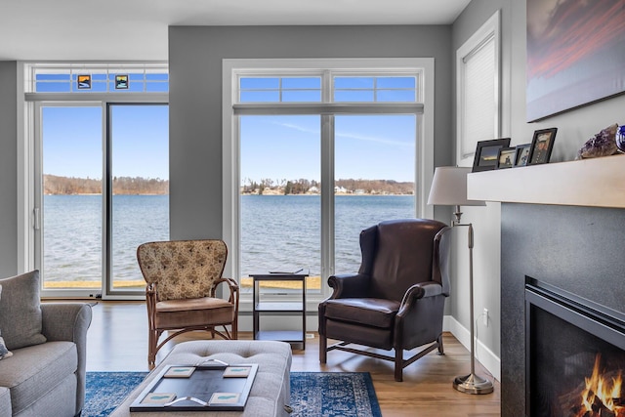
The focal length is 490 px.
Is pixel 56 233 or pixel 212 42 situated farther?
pixel 56 233

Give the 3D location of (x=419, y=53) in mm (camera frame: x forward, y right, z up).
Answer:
(4527, 994, 1443)

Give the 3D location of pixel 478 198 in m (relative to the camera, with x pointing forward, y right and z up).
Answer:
(2.63, 0.89, 0.05)

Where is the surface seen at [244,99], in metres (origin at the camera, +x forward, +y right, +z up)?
(4.65, -0.65, 1.04)

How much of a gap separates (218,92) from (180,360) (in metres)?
2.81

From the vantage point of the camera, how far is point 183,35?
452 centimetres

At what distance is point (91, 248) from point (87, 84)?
1930mm

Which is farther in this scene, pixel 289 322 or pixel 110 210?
pixel 110 210

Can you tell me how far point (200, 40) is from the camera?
4523 mm

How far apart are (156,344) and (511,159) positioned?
2.78 m

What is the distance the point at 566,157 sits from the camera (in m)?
2.39

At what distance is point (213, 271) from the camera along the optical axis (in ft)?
13.9

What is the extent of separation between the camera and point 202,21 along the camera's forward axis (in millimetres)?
4410

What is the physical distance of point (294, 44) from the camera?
14.9 ft

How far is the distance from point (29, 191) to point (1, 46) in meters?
1.61

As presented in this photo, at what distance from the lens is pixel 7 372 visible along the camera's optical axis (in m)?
2.21

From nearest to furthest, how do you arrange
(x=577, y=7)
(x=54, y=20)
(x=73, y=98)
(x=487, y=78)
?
(x=577, y=7)
(x=487, y=78)
(x=54, y=20)
(x=73, y=98)

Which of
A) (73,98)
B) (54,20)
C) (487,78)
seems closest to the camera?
(487,78)

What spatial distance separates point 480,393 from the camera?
3.11m

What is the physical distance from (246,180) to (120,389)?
2.22 meters

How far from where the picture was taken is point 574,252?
6.43 ft

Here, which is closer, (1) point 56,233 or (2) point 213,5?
(2) point 213,5

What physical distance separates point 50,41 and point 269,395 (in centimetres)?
450
